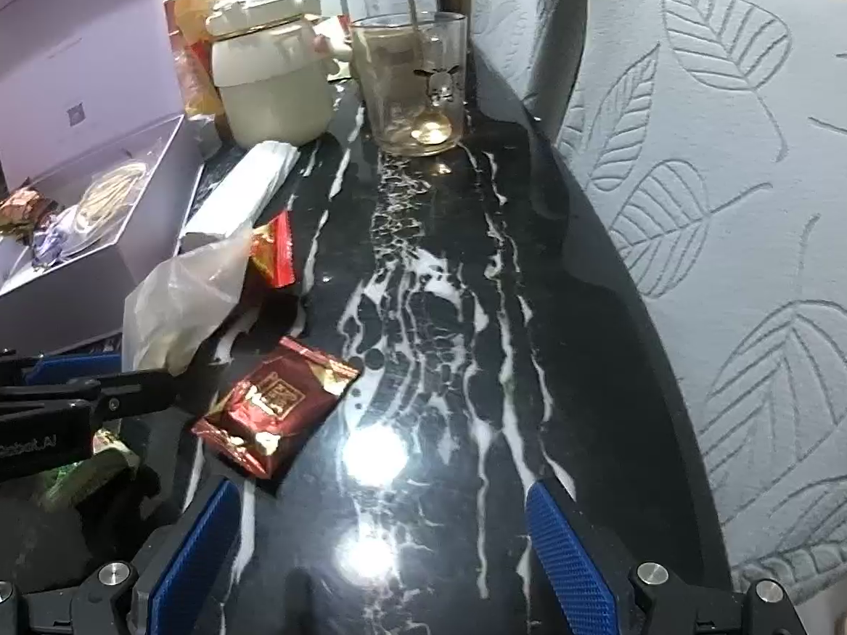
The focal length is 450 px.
depth of the lilac box located at (75,48)
[centimetres] Answer: The image puts the lilac box located at (75,48) at a depth of 27.4 cm.
The red-gold wrapper located at (269,414) width? [centimetres] Answer: The physical width of the red-gold wrapper located at (269,414) comes out to 3.6 cm.
Checking: how far is the red-gold wrapper located at (269,414) from my camera right now? [centimetres] Answer: Along the camera's viewing axis, the red-gold wrapper located at (269,414) is 17.5 cm out.
